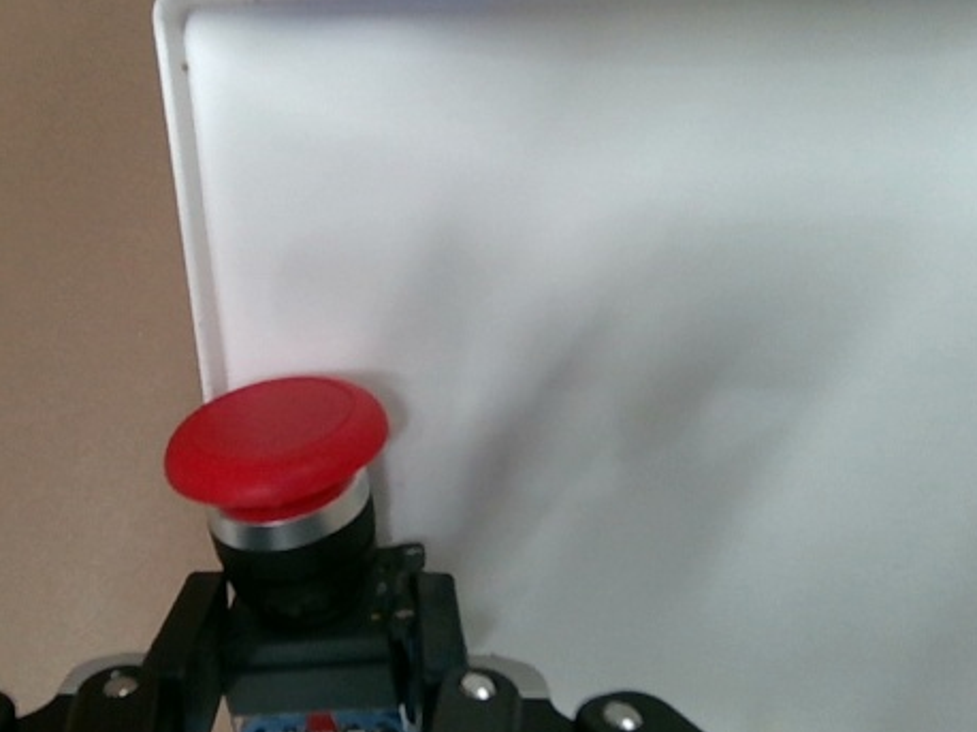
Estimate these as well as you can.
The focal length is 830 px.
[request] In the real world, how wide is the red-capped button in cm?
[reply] 4 cm
